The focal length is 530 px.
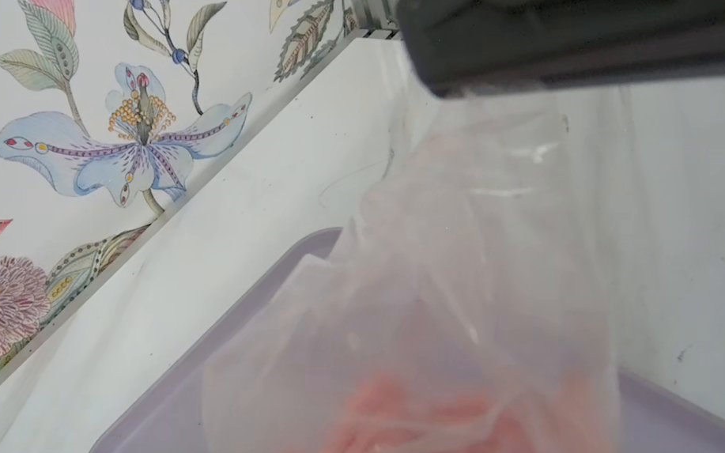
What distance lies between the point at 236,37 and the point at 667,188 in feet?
1.126

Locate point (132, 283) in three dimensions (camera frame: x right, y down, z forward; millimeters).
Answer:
(-178, 42, 386)

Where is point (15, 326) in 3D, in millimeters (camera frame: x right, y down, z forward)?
(-283, 78, 386)

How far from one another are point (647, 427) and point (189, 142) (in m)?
0.379

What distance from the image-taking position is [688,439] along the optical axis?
0.786ft

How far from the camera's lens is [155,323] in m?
0.353

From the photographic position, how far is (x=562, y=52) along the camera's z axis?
7.7cm

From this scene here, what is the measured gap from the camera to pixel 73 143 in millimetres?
384

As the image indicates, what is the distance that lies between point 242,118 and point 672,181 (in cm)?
33.7

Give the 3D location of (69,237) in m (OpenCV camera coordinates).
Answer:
(-0.244, 0.010, 0.402)

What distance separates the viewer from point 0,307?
372mm

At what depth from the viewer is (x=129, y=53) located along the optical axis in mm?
403

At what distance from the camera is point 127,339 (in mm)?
348

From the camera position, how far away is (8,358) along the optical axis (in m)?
0.390

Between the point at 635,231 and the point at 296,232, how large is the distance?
0.190 metres

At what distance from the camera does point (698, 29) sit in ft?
0.231
